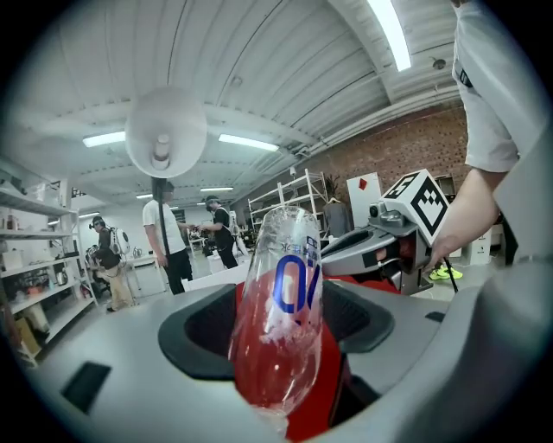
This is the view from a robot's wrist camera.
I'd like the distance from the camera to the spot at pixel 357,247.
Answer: About 0.14 metres.
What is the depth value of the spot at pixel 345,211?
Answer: About 2.37 metres.
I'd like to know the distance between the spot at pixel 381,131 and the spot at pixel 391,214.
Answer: About 3.01 metres.
